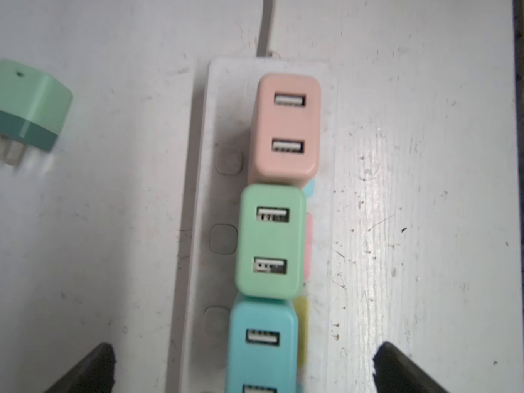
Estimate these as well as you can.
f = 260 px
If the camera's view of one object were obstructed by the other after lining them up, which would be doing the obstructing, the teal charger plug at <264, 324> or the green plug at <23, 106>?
the teal charger plug
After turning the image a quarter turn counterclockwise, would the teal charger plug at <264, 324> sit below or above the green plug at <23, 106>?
above
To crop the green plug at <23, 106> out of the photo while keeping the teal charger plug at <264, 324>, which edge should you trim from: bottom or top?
top
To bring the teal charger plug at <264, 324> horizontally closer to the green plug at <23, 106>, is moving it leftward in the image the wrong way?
no
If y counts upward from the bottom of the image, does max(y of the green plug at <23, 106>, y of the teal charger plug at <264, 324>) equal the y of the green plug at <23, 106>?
yes
